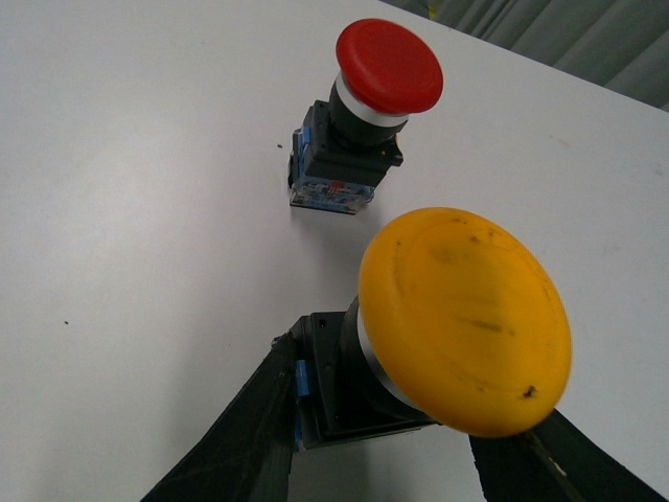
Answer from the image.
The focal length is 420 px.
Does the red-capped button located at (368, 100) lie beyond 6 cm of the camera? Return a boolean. True
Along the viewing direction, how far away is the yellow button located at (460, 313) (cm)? About 6.2 cm
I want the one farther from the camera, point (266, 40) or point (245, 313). Point (266, 40)
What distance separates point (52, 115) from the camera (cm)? About 16.1 cm
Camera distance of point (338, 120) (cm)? About 14.5 cm
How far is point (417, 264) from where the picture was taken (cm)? About 6.4 cm
